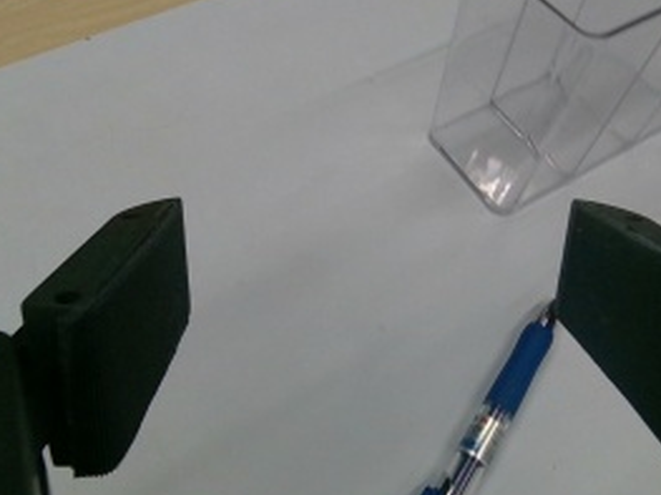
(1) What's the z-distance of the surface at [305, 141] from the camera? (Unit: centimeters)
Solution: 27.0 cm.
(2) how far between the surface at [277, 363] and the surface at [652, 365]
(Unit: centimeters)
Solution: 15.2 cm.
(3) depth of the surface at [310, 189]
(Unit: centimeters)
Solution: 25.7 cm.
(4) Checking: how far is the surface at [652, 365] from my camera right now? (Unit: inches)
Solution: 3.3 in.
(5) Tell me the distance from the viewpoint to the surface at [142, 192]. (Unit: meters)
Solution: 0.256 m.
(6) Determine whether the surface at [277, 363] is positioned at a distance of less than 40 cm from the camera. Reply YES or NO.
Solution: YES.
